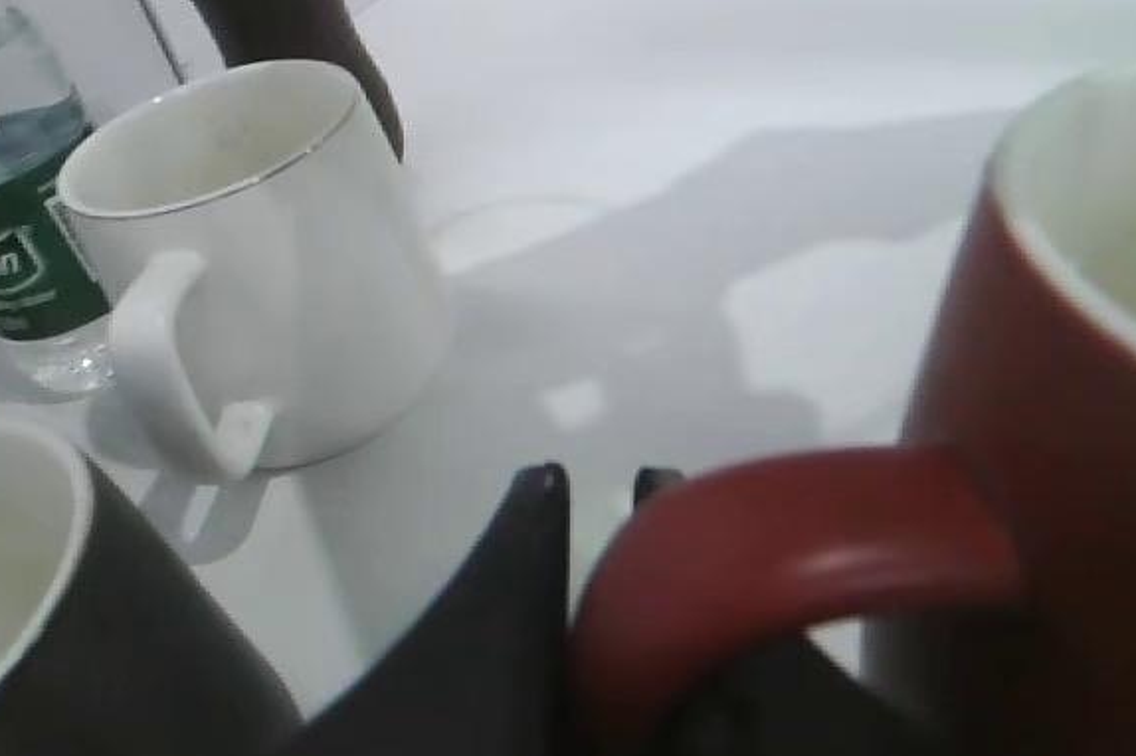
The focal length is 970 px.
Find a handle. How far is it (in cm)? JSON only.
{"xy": [794, 537], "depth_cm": 6.7}
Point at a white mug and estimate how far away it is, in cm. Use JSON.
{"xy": [262, 274], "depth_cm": 24.1}
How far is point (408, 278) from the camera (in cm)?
27.5
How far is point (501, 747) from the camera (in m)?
0.064
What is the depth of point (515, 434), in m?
0.268
